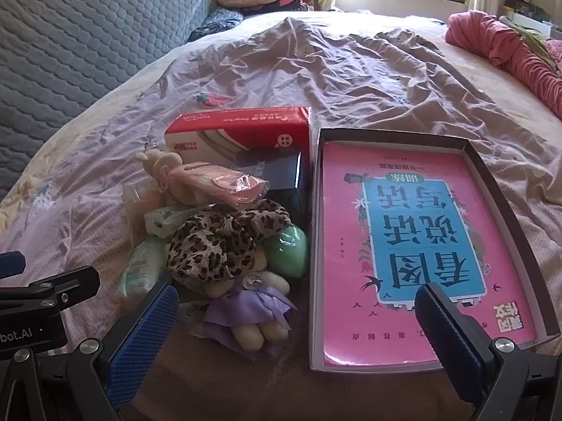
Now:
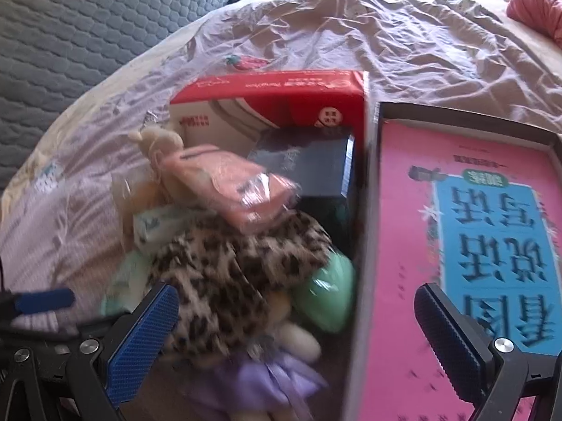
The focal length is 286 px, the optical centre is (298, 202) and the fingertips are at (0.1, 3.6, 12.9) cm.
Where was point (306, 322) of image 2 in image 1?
[277, 270]
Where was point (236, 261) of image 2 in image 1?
[236, 220]
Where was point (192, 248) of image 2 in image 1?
[203, 220]
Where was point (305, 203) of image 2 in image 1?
[272, 194]
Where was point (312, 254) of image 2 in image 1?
[280, 217]
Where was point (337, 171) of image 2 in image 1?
[291, 173]
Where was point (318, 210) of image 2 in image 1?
[280, 198]
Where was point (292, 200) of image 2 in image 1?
[264, 190]
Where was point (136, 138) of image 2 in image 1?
[142, 158]
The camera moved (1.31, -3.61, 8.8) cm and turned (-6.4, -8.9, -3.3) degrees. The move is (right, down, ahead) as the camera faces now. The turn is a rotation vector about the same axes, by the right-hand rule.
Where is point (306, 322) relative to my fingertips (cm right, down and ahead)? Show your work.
In image 1: (277, 270)
Lens distortion: small
With the camera's turn undone = (277, 270) rotated by (6.4, 8.9, 3.3) degrees = (319, 237)
Shift in y = 237 - 322 = -85 px
Pixels from centre = 237 - 202 = 35 px
Depth = (focal length × move down - pixels from centre × move ahead) / shift = (286 × (-3.61) - 35 × 8.8) / (-85) = (-1032.46 - 308) / (-85) = -1340.46 / (-85) = 15.8 cm
Right of the camera ≈ 0.5 cm
Down from the camera ≈ 7.1 cm
Offset = (right, down, depth) - fingertips = (0.5, 7.1, 15.8) - (0.1, 3.6, 12.9) = (0.4, 3.5, 2.9) cm
Is that point where the fingertips would close? no
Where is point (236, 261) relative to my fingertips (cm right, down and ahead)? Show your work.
In image 1: (236, 220)
Lens distortion: small
With the camera's turn undone = (236, 220) rotated by (6.4, 8.9, 3.3) degrees = (281, 186)
Shift in y = 186 - 261 = -75 px
Pixels from centre = 186 - 202 = -16 px
Depth = (focal length × move down - pixels from centre × move ahead) / shift = (286 × (-3.61) - (-16) × 8.8) / (-75) = (-1032.46 - (-140.8)) / (-75) = -891.66 / (-75) = 11.9 cm
Right of the camera ≈ -2.7 cm
Down from the camera ≈ 2.6 cm
Offset = (right, down, depth) - fingertips = (-2.7, 2.6, 11.9) - (0.1, 3.6, 12.9) = (-2.8, -1.0, -1.0) cm
Is that point where the fingertips would close? maybe
